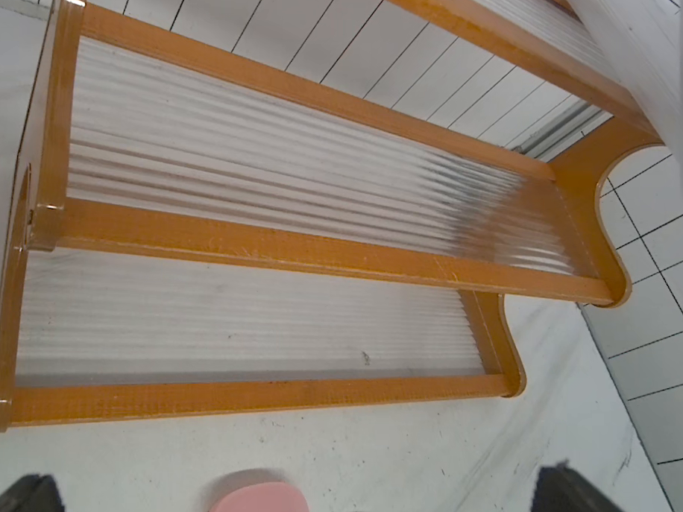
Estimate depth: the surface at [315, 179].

I'd say 33.1 cm.

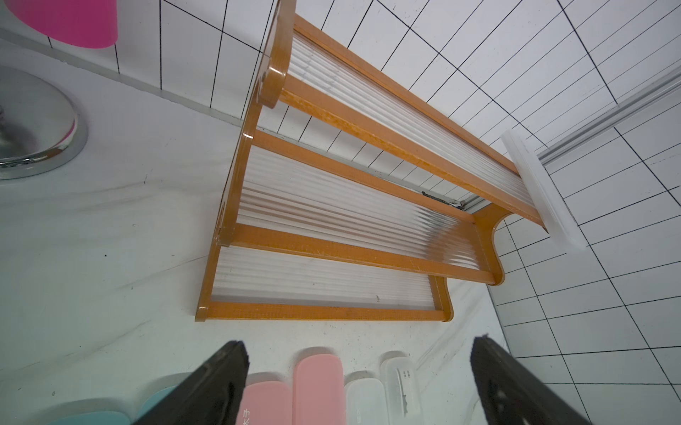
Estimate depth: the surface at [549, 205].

I'd say 34.2 cm.

